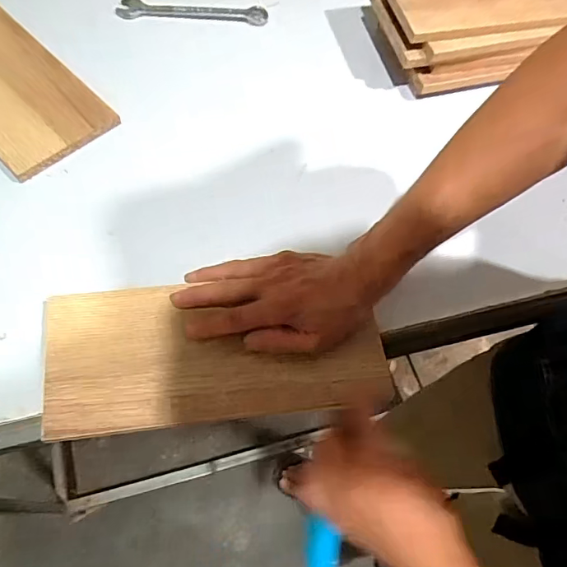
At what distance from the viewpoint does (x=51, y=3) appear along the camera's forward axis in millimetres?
764

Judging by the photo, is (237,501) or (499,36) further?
(237,501)

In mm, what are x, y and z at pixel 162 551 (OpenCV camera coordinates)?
(-299, 665, 1107)

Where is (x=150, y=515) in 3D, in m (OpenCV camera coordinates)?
(-0.335, 0.584, 1.128)

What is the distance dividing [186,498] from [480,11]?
1.150m

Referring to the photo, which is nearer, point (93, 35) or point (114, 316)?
point (114, 316)

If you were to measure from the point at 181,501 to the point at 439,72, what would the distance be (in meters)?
1.083

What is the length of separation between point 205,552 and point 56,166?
3.321 feet

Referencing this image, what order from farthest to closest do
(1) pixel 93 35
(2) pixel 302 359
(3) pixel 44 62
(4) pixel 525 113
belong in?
(1) pixel 93 35, (3) pixel 44 62, (2) pixel 302 359, (4) pixel 525 113

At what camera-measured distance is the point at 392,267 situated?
1.307ft

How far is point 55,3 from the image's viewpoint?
76.6cm

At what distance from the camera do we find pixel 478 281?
0.491m

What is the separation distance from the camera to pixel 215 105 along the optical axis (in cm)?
78.1

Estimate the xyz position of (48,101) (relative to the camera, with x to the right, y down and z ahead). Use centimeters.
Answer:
(-27.0, -20.8, 53.7)

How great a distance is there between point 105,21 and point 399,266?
1.793ft

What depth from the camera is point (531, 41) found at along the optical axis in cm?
59.4

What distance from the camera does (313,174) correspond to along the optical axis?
533 millimetres

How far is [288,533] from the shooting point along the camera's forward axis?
45.21 inches

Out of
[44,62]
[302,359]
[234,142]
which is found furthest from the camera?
[234,142]

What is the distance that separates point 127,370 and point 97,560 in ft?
3.358

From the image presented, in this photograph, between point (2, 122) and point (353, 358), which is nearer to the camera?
point (353, 358)

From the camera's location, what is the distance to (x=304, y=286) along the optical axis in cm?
39.2

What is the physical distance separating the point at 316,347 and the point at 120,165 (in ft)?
1.775
